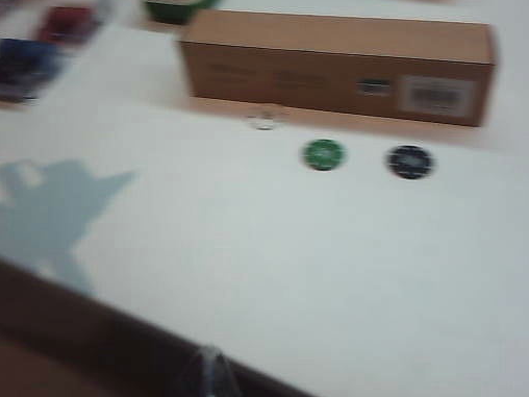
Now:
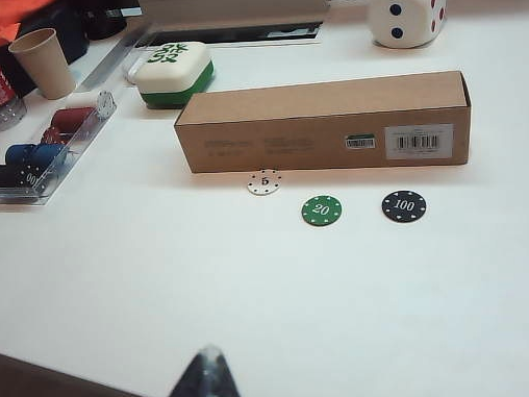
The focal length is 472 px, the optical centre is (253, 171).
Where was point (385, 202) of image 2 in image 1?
[392, 155]
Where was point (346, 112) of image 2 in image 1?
[365, 53]
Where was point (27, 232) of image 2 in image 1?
[11, 135]
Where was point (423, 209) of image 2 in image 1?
[430, 168]
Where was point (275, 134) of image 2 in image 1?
[286, 67]
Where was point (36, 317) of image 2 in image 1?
[17, 224]
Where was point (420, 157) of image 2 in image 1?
[434, 113]
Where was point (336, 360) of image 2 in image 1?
[321, 304]
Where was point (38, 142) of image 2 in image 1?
[28, 39]
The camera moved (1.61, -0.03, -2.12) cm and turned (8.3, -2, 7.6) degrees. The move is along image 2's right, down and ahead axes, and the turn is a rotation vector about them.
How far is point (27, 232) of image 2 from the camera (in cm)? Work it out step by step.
Same point in image 1: (11, 135)
Lens distortion: small
Without the rotation = (11, 135) rotated by (-8.3, 2, -7.6) degrees = (32, 234)
Shift in x = 32 - 27 = 5 px, too small to triangulate
Depth ~ 53.4 cm
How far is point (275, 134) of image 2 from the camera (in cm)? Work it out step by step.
Same point in image 1: (286, 67)
Lens distortion: small
Without the rotation = (286, 67) rotated by (-8.3, 2, -7.6) degrees = (292, 132)
Shift in x = 292 - 275 = 17 px
Pixels from centre = 292 - 253 = 39 px
Depth = (focal length * move right - pixels from centre * move ahead) / shift = (472 * 1.61 - 39 * (-2.12)) / 17 = (759.92 - (-82.68)) / 17 = 842.6 / 17 = 49.6 cm
